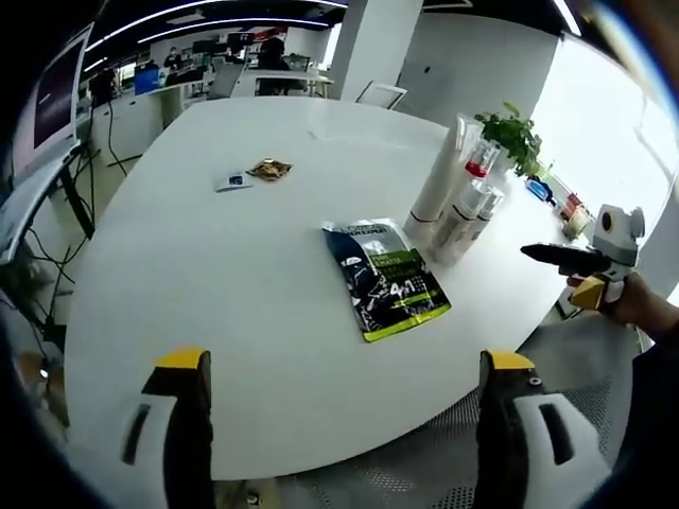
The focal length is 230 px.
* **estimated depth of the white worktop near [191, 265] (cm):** 20.7
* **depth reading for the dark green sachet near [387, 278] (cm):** 25.3
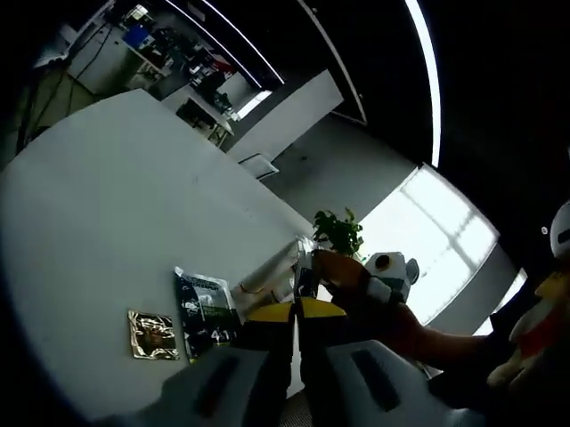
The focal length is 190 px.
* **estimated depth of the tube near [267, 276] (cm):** 31.4
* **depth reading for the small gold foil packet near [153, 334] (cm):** 14.6
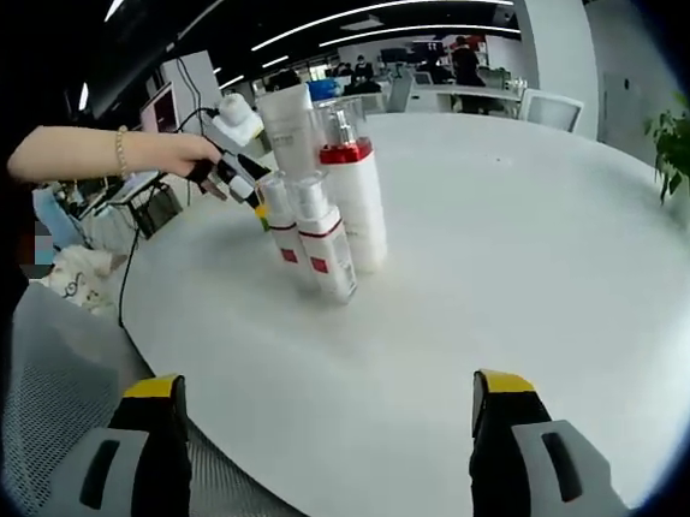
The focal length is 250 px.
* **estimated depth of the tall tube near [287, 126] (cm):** 19.7
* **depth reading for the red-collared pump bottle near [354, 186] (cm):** 19.7
